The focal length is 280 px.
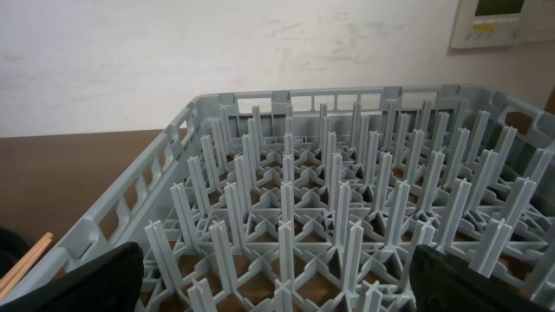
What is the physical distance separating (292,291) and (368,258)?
8.1cm

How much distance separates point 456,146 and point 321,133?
198mm

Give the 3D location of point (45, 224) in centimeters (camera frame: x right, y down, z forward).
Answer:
(-30.9, 9.4, 37.5)

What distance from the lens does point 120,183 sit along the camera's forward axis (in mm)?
269

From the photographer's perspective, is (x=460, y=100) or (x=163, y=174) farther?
(x=460, y=100)

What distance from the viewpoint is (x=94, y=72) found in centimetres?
57.7

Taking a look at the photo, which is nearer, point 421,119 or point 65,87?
point 421,119

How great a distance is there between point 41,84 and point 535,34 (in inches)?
38.87

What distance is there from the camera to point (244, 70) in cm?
57.2

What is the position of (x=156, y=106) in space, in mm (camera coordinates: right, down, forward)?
(-258, -108, 612)

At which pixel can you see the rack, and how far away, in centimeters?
(286,199), 26.9 centimeters

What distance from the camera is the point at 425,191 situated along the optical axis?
12.44 inches

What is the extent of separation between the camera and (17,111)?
62.1 cm

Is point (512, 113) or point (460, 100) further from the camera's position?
point (460, 100)

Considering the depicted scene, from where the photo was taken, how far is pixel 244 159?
1.051 ft

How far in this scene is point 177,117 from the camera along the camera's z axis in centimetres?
40.8

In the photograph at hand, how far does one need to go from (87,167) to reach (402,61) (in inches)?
24.86

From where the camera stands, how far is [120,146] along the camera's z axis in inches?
22.44
